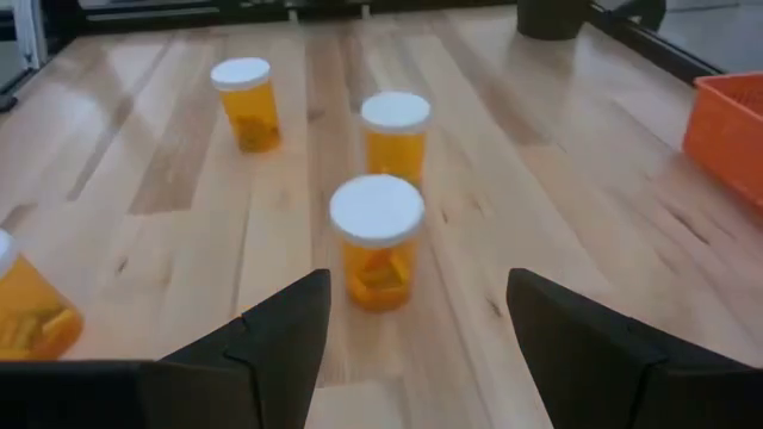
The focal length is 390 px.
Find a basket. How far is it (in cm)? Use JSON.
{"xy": [724, 132], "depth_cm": 27.5}
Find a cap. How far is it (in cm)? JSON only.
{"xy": [396, 112], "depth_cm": 24.8}
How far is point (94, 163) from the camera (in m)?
0.325
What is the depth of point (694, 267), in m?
0.237
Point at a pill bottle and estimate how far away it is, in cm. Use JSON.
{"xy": [377, 201], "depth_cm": 19.0}
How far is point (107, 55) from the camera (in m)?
0.499
